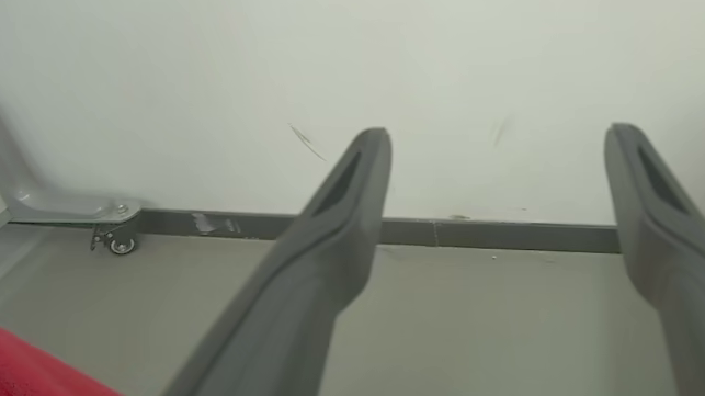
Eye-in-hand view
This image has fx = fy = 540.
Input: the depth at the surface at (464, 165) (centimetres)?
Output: Approx. 71 cm.
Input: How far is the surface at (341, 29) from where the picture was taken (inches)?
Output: Approx. 26 in.
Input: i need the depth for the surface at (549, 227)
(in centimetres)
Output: Approx. 72 cm.
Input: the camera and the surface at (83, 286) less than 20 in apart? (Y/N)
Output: N.
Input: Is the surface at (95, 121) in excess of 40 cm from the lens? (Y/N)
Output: Y.
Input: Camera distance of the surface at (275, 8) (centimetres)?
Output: Approx. 67 cm.
